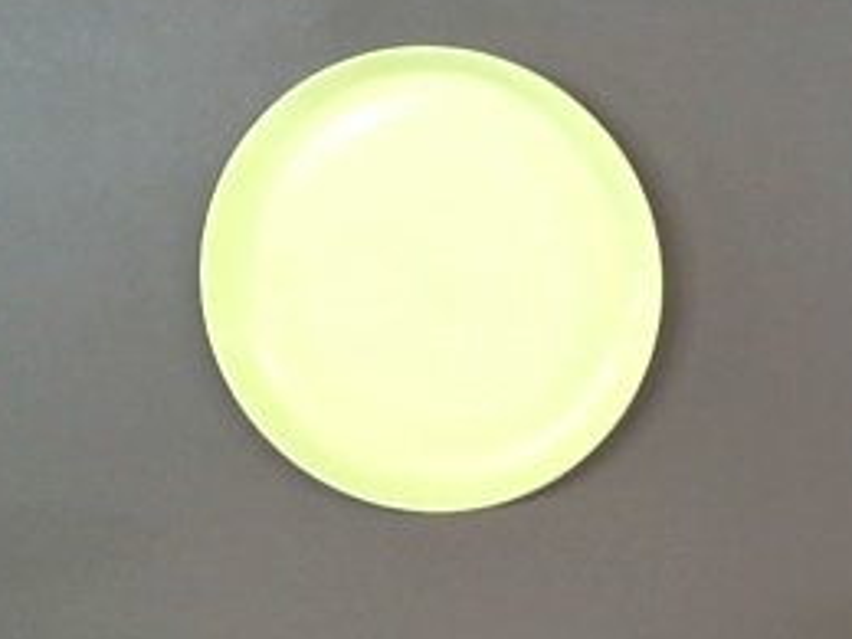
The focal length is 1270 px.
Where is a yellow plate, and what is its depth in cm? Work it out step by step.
Location: (430, 244)
Edge pixels: (430, 47), (430, 509)
Span in the image = 509 - 47 = 462 px
Real span ≈ 18.6 cm
Depth = focal length · real span / span in the image = 1270 · 18.6 / 462 = 51.1 cm
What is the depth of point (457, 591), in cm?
55.3
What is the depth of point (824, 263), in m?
0.52
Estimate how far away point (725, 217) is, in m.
0.52
